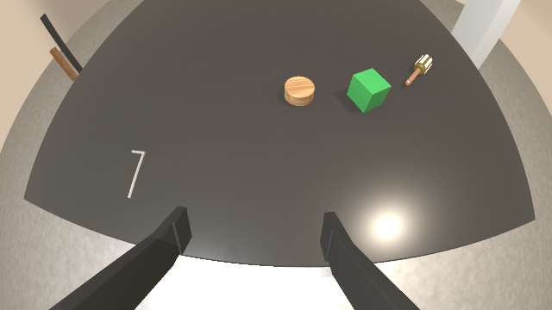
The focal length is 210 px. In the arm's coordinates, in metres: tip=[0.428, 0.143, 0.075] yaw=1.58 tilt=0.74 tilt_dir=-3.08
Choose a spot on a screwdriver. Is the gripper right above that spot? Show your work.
Screwdriver: pixel (420, 67)
Where the gripper would land, going straight down: (268, 240)
Offset right in the image ≈ 0.281 m
Offset up in the image ≈ 0.284 m
Image right, in the arm's axes = (cos(yaw), sin(yaw)) = (cos(1.58), sin(1.58)) = (-0.009, 1.000)
Image up, in the arm's axes = (-sin(yaw), cos(yaw)) = (-1.000, -0.009)
Move = offset right · image right + offset up · image up = 0.281 · (-0.009, 1.000) + 0.284 · (-1.000, -0.009) = (-0.287, 0.278) m
New position = tip + move = (0.428, 0.143) + (-0.287, 0.278) = (0.141, 0.421) m
Length of the move = √((-0.287)² + 0.278²) = 0.400 m
Lined up (within 0.02 m)? 0.400 ≥ 0.02, so no
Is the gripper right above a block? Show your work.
Block: pixel (367, 89)
Where the gripper would land, going straight down: (268, 240)
Offset right in the image ≈ 0.131 m
Offset up in the image ≈ 0.185 m
Image right, in the arm's axes = (cos(yaw), sin(yaw)) = (cos(1.58), sin(1.58)) = (-0.009, 1.000)
Image up, in the arm's axes = (-sin(yaw), cos(yaw)) = (-1.000, -0.009)
Move = offset right · image right + offset up · image up = 0.131 · (-0.009, 1.000) + 0.185 · (-1.000, -0.009) = (-0.186, 0.129) m
New position = tip + move = (0.428, 0.143) + (-0.186, 0.129) = (0.242, 0.272) m
Length of the move = √((-0.186)² + 0.129²) = 0.226 m
Lined up (within 0.02 m)? 0.226 ≥ 0.02, so no
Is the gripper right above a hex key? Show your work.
Hex key: pixel (137, 170)
Where the gripper would land, going straight down: (268, 240)
Offset right in the image ≈ -0.192 m
Offset up in the image ≈ 0.079 m
Image right, in the arm's axes = (cos(yaw), sin(yaw)) = (cos(1.58), sin(1.58)) = (-0.009, 1.000)
Image up, in the arm's axes = (-sin(yaw), cos(yaw)) = (-1.000, -0.009)
Move = offset right · image right + offset up · image up = -0.192 · (-0.009, 1.000) + 0.079 · (-1.000, -0.009) = (-0.077, -0.193) m
New position = tip + move = (0.428, 0.143) + (-0.077, -0.193) = (0.351, -0.050) m
Length of the move = √((-0.077)² + (-0.193)²) = 0.208 m
Lined up (within 0.02 m)? 0.208 ≥ 0.02, so no
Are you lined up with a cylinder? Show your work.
Cylinder: pixel (299, 90)
Where the gripper would land, going straight down: (268, 240)
Offset right in the image ≈ 0.038 m
Offset up in the image ≈ 0.197 m
Image right, in the arm's axes = (cos(yaw), sin(yaw)) = (cos(1.58), sin(1.58)) = (-0.009, 1.000)
Image up, in the arm's axes = (-sin(yaw), cos(yaw)) = (-1.000, -0.009)
Move = offset right · image right + offset up · image up = 0.038 · (-0.009, 1.000) + 0.197 · (-1.000, -0.009) = (-0.197, 0.036) m
New position = tip + move = (0.428, 0.143) + (-0.197, 0.036) = (0.231, 0.179) m
Length of the move = √((-0.197)² + 0.036²) = 0.200 m
Lined up (within 0.02 m)? 0.200 ≥ 0.02, so no
